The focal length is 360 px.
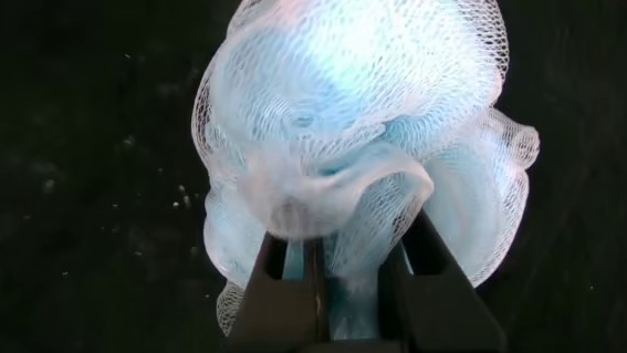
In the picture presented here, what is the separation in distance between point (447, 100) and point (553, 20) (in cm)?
22.9

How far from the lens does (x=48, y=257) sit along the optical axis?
0.494 ft

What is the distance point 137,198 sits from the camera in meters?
0.165

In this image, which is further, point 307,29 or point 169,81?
point 169,81

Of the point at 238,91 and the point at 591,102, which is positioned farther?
the point at 591,102

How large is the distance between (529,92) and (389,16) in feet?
0.638

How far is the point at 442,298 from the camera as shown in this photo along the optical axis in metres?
0.075

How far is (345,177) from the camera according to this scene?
3.65 inches

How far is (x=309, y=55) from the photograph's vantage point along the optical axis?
99mm

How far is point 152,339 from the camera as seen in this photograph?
0.158 m

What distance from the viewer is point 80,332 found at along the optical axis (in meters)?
0.150

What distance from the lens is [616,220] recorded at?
9.95 inches

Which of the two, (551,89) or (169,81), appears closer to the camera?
(169,81)

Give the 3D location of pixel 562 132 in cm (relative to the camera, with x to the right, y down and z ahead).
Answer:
(17.4, -3.1, 25.0)

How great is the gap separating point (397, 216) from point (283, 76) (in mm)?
50

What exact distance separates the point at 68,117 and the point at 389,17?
14.8 cm

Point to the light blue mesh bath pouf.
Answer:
[351,113]

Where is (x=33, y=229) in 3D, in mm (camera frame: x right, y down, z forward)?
(-120, 23, 151)
